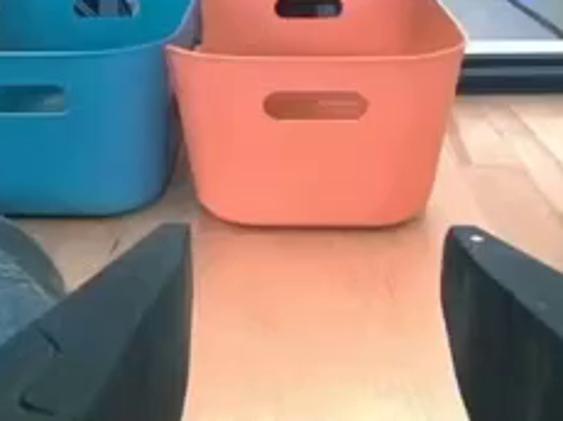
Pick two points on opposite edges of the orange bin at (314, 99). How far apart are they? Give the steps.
True size: about 15.6 cm
Edge pixels: (179, 99), (454, 99)
Apparent size = 454 - 179 = 275 px
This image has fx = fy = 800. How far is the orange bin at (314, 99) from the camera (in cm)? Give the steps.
Distance = focal length * true size / apparent size = 800 * 15.6 / 275 = 45.4 cm
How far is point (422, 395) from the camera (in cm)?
36.7
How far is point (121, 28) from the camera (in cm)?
73.3
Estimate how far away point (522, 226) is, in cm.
51.5
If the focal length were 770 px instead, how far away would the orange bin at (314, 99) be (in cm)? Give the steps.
Distance = focal length * true size / apparent size = 770 * 15.6 / 275 = 43.7 cm
